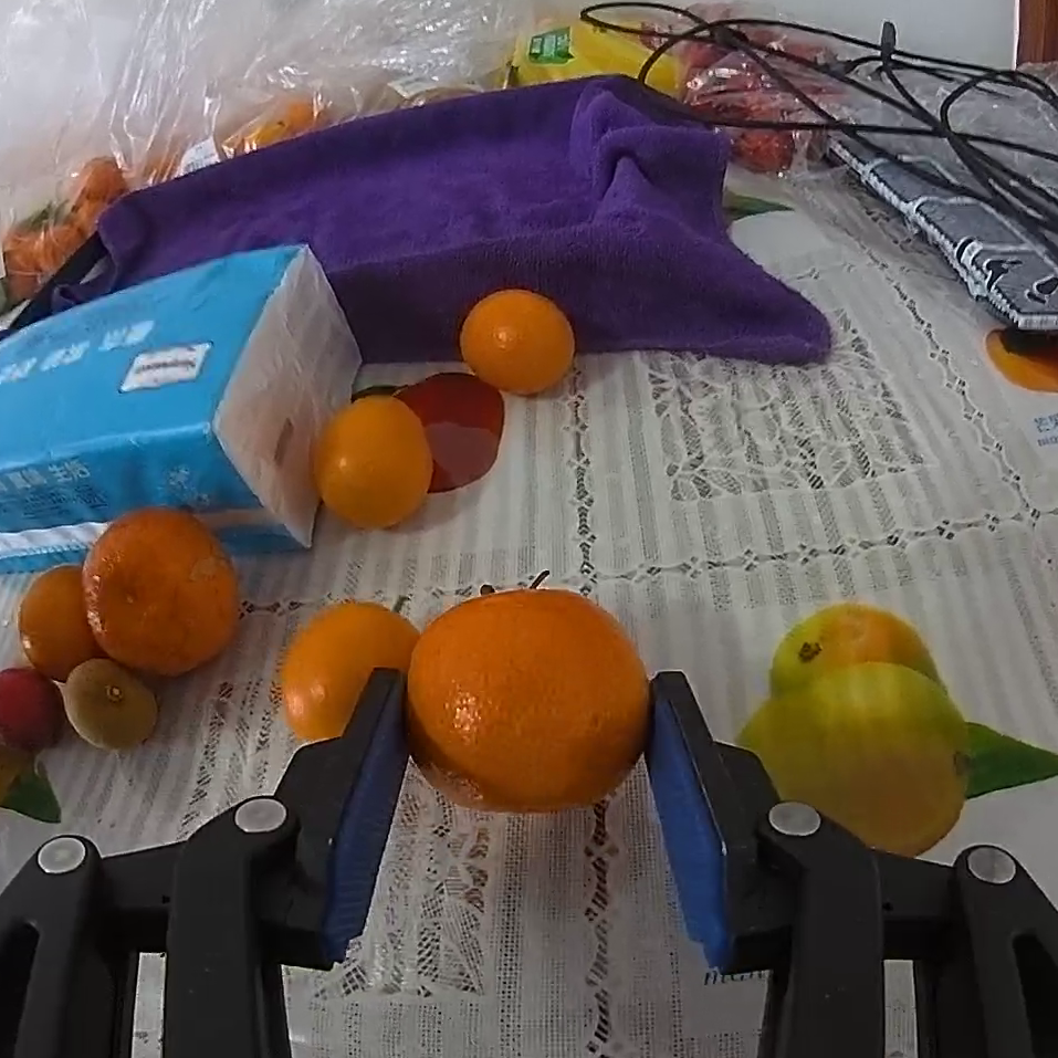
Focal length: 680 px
the bumpy orange at pixel x=529, y=689 measured width - 3.8 cm
distance camera to the blue tissue pack at pixel x=191, y=389 - 15.2 cm
farther from lens, the bumpy orange at pixel x=529, y=689 or the purple towel at pixel x=381, y=205 - the purple towel
